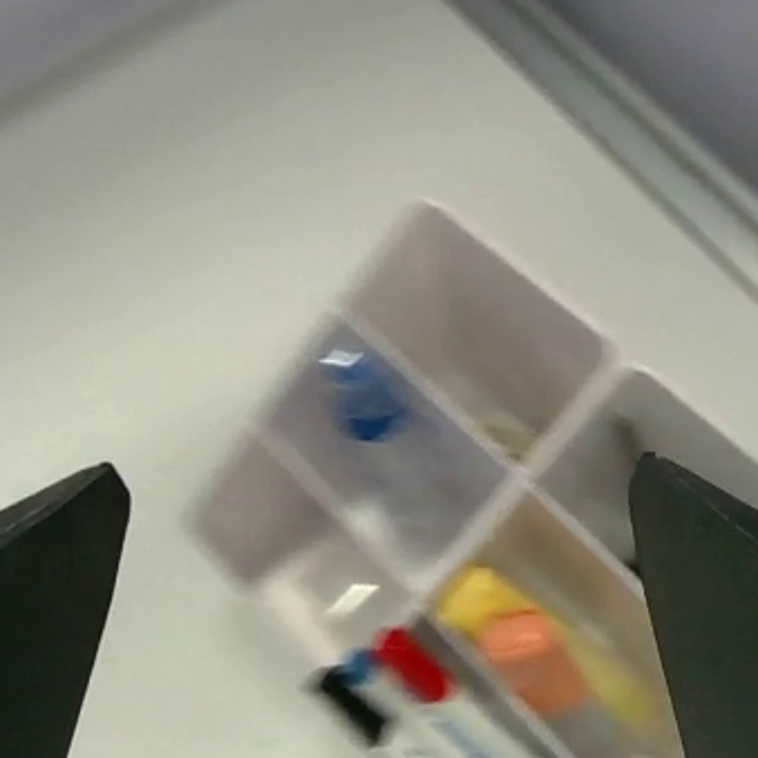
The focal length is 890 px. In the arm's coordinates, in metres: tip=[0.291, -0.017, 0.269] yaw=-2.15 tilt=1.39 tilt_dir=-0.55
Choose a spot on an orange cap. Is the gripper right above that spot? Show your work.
Orange cap: at (524, 647)
Going straight down, the gripper lands at: (471, 664)
Error right in the image ≈ 0.018 m
Error up in the image ≈ 0.003 m
Image right, in the arm's axes = (cos(yaw), sin(yaw)) = (cos(-2.15), sin(-2.15)) = (-0.547, -0.837)
Image up, in the arm's axes = (-sin(yaw), cos(yaw)) = (0.837, -0.547)
Move = error right * image right + error up * image up = 0.018 * (-0.547, -0.837) + 0.003 * (0.837, -0.547) = (-0.007, -0.017) m
Target = tip + move = (0.291, -0.017) + (-0.007, -0.017) = (0.284, -0.034) m
Length of the move = sqrt((-0.007)^2 + (-0.017)^2) = 0.018 m
Lined up (within 0.02 m)? 0.018 < 0.02, so yes
